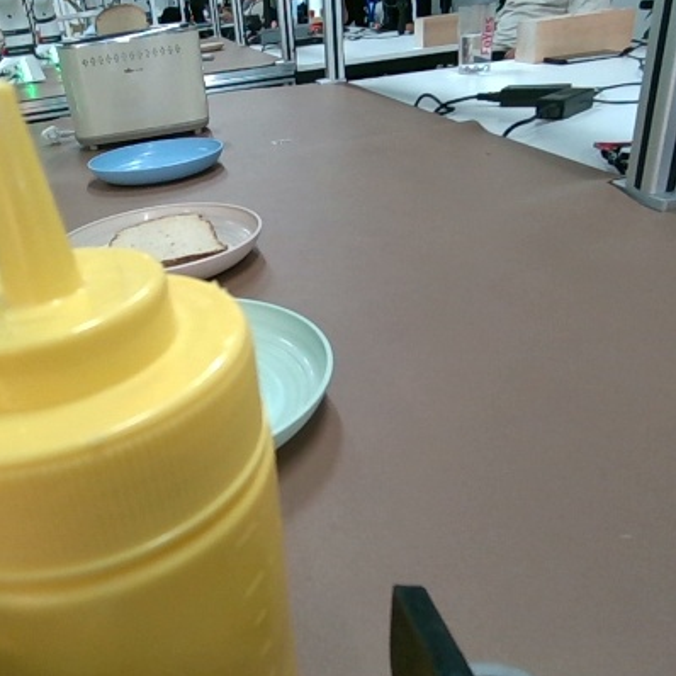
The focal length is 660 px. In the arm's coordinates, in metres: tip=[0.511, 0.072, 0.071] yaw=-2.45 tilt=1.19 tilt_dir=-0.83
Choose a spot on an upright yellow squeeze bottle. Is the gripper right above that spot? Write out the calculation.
Upright yellow squeeze bottle: at (99, 510)
Spot straight below the gripper: below the picture
Gap right in the picture ~ 0.003 m
Gap up in the picture ~ -0.054 m (as if seen from straight overhead; perspective puts the point's pixel above the landing spot)
Picture right, in the arm's axes = (cos(yaw), sin(yaw)) = (cos(-2.45), sin(-2.45)) = (-0.770, -0.638)
Picture up, in the arm's axes = (-sin(yaw), cos(yaw)) = (0.638, -0.770)
Move = gap right * picture right + gap up * picture up = 0.003 * (-0.770, -0.638) + (-0.054) * (0.638, -0.770) = (-0.037, 0.040) m
Target = tip + move = (0.511, 0.072) + (-0.037, 0.040) = (0.474, 0.112) m
Length of the move = sqrt((-0.037)**2 + 0.040**2) = 0.054 m
Lined up (within 0.02 m)? 0.054 >= 0.02, so no
